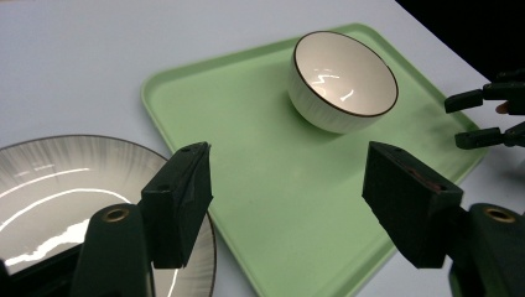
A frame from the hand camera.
Would the bowl at x=343, y=90 go between two walls 180mm apart?
Options: Yes | No
Yes
Of the tray at x=308, y=243 and the plate at x=69, y=175, which is a longer way from the camera?
Options: the tray | the plate
the tray
